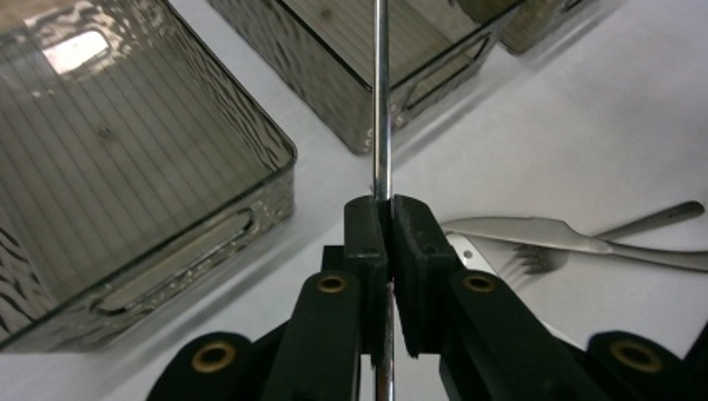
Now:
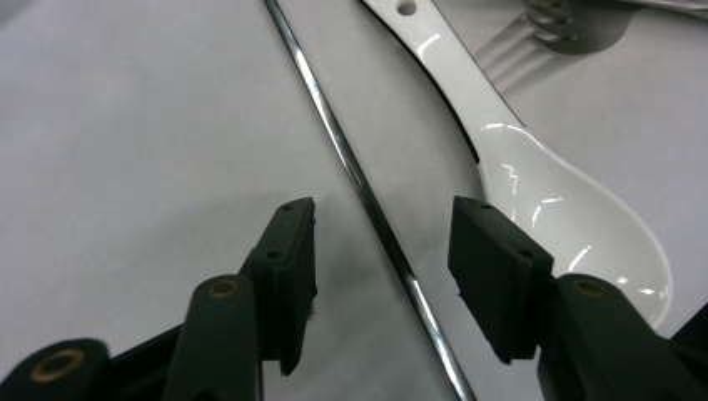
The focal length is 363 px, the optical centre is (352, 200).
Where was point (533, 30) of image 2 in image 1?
[524, 260]
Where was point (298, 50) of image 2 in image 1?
hidden
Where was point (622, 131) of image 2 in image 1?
[576, 310]
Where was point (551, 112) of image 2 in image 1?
[539, 300]
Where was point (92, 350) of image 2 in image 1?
on the gripper
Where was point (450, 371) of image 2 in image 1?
out of view
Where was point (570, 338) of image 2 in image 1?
on the gripper
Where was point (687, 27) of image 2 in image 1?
[597, 258]
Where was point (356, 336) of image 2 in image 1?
out of view
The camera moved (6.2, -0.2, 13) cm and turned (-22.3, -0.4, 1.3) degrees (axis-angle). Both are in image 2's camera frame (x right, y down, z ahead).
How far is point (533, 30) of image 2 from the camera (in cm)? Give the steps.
Same point in image 1: (524, 260)
Lens distortion: small
Corrected for the turn = (524, 260) rotated by (22.3, 0.4, -1.3) degrees = (529, 113)
Shift in y = 113 - 30 = 83 px
Pixels from centre = 113 - 200 = -87 px
Depth = (focal length · move down - pixels from centre · move ahead) / shift = (363 · (-0.2) - (-87) · 13) / 83 = (-72.6 - (-1131)) / 83 = 1058.4 / 83 = 12.8 cm
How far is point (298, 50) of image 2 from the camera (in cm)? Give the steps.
Same point in image 1: hidden, so can't triangulate
Depth by eye ≈ 11.5 cm
